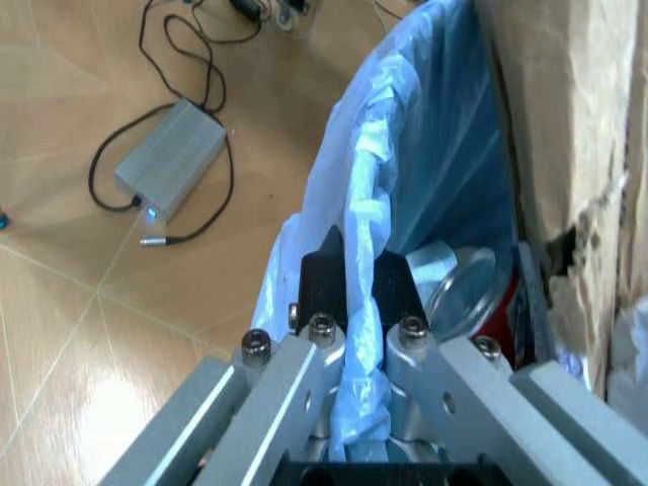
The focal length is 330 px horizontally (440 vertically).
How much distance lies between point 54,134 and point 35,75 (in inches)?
5.88

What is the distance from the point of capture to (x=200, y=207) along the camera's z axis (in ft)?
2.651

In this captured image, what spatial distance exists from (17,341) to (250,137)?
0.619 m

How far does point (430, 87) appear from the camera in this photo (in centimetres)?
15.1

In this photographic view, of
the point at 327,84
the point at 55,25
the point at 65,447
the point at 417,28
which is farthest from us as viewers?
the point at 327,84

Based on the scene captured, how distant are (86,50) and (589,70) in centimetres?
110.7

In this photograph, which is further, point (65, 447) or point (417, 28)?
point (65, 447)

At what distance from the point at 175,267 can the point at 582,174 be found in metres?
0.742

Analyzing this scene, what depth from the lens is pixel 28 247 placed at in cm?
64.2

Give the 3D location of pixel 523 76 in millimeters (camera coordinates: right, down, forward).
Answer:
(75, -48, 122)

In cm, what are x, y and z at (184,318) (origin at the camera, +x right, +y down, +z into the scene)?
(-29.2, 11.6, 69.3)

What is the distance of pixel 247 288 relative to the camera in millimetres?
768

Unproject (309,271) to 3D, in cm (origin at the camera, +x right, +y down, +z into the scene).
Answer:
(-0.5, 0.7, 11.8)

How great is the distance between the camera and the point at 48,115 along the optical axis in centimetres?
76.4

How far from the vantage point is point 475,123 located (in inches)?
6.71

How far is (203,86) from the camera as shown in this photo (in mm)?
966

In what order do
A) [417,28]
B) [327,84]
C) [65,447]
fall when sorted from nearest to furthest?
1. [417,28]
2. [65,447]
3. [327,84]

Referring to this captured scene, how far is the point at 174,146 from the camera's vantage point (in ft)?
2.620

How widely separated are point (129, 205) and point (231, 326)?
317mm

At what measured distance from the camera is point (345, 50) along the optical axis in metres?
1.310

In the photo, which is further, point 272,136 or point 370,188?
point 272,136

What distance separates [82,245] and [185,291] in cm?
21.8
